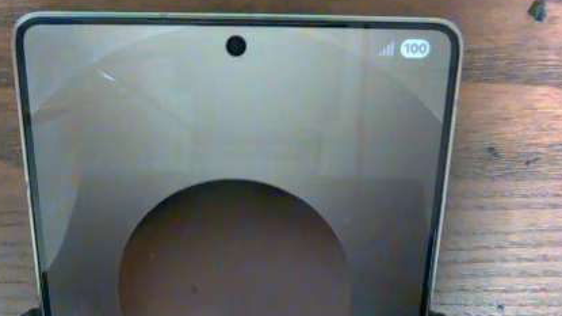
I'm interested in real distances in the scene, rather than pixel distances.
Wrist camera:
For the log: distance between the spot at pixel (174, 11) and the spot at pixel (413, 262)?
Best guess: 0.068 metres.
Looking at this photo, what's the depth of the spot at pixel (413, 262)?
Looks like 0.090 metres.
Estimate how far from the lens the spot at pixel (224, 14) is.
It's about 0.082 metres away.
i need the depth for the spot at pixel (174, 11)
Looks like 0.082 metres.
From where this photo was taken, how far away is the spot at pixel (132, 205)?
0.081 metres.
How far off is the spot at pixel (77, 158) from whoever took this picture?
0.078 metres from the camera.
